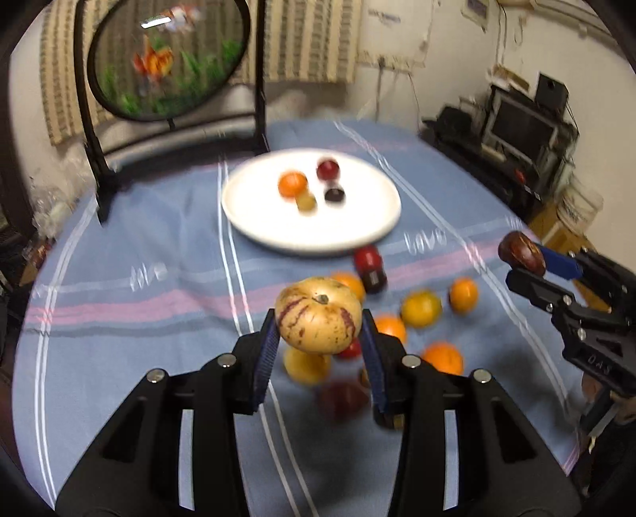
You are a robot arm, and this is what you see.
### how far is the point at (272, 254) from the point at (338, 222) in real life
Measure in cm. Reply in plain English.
I'd say 10.1 centimetres.

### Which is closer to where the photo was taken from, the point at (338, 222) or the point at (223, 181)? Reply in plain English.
The nearer one is the point at (338, 222).

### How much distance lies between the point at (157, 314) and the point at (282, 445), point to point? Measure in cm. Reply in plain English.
17.8 centimetres

